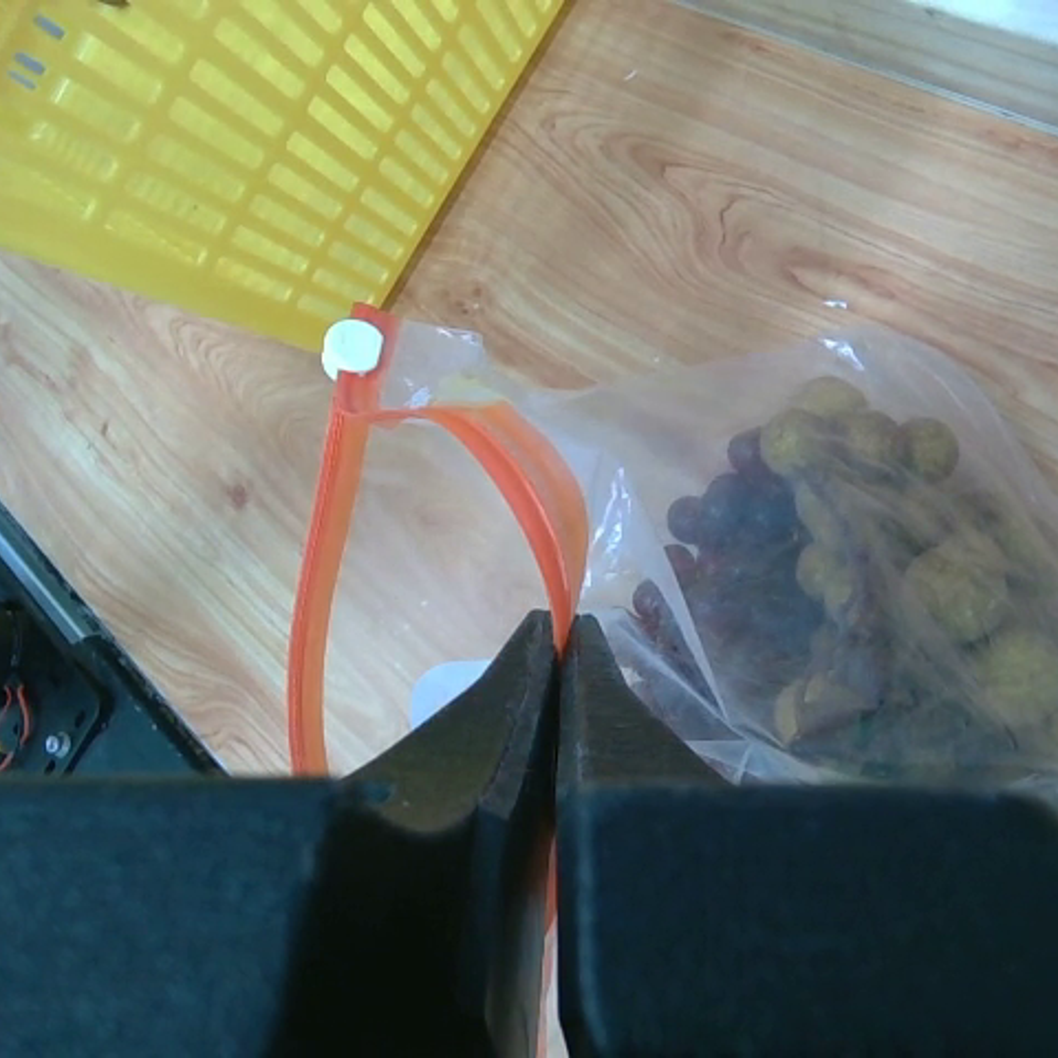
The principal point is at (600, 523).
> Could you estimate the x, y, z coordinates of the small brown ball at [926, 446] relative to the camera? I'd like them in cm, and the axes are x right, y up, z backward.
(12.4, 2.9, -32.3)
